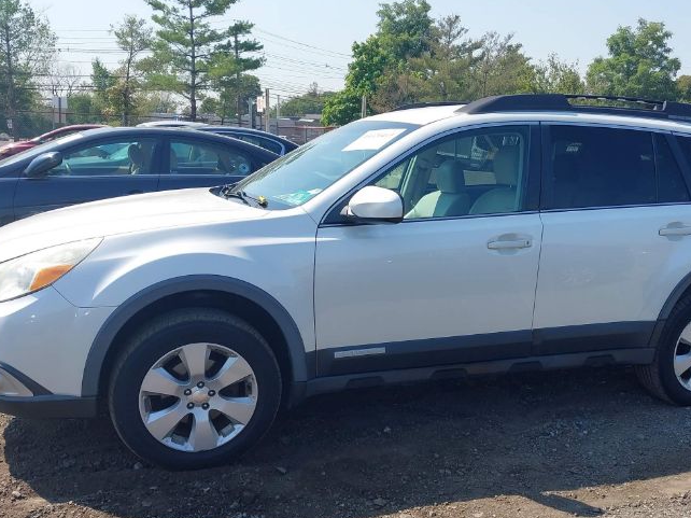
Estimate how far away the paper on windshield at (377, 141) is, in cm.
470.7
